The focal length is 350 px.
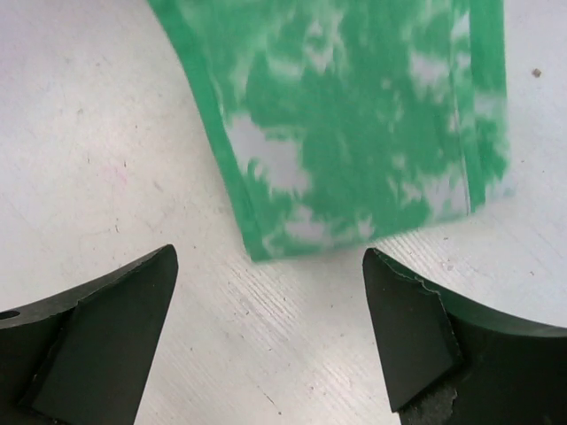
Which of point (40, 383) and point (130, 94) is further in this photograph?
point (130, 94)

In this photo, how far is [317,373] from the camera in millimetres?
278

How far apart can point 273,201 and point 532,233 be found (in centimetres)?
19.4

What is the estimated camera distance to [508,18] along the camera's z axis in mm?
258

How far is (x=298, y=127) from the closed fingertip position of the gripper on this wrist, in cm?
12.4

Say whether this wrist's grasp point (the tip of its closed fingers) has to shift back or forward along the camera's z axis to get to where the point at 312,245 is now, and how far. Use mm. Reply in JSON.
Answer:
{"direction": "forward", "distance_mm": 103}

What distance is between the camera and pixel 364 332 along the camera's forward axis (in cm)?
27.2

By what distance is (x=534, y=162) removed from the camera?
0.255 metres

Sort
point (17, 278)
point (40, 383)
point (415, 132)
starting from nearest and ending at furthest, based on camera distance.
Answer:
point (40, 383) < point (415, 132) < point (17, 278)

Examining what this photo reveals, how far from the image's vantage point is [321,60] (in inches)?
9.22

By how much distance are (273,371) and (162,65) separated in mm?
277

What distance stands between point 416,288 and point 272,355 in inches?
8.37

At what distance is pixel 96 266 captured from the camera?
30.8 cm

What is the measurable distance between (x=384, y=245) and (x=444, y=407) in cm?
20.0

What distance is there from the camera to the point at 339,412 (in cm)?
27.5

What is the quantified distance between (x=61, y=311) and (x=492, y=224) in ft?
0.905

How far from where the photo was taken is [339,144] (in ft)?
0.782

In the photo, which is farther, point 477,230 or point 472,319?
point 477,230

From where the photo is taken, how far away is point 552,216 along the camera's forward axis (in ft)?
0.830

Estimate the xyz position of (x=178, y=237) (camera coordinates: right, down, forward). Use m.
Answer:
(-0.090, 0.017, 0.296)

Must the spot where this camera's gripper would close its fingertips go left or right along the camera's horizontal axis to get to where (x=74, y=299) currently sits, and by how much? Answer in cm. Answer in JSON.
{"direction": "left", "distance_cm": 4.7}

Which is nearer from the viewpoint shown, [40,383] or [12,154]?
[40,383]

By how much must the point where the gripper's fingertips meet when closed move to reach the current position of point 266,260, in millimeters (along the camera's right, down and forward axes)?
(-7, 17, 120)

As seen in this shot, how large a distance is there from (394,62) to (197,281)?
223 mm

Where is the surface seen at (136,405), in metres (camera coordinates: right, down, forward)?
(-0.048, 0.062, 0.113)

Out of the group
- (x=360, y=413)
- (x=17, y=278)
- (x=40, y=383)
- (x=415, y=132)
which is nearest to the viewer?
(x=40, y=383)

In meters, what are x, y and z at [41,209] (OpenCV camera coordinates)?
(-0.224, -0.008, 0.317)
